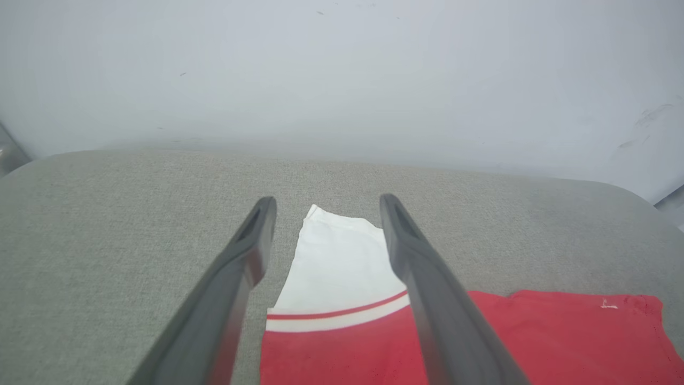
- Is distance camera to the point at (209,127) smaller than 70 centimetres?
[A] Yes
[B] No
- [A]
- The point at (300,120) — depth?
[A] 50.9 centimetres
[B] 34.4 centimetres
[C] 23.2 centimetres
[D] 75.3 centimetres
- [A]
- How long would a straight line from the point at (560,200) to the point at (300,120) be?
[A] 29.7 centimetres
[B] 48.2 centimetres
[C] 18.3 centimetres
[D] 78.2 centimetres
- [B]
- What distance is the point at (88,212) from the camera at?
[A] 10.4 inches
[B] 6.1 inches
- [A]
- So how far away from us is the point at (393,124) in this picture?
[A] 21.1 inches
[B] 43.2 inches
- [A]
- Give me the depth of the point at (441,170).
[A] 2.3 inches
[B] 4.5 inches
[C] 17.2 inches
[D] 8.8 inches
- [C]
